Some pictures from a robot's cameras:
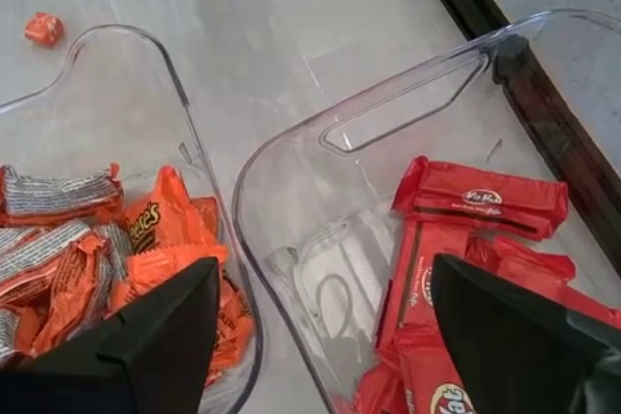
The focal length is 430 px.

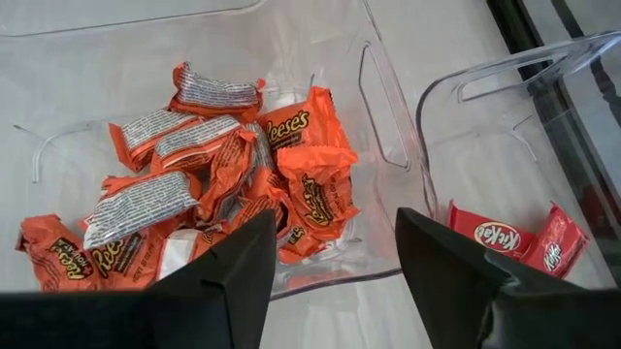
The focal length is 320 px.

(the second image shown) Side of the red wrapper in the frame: right.
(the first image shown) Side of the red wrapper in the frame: right.
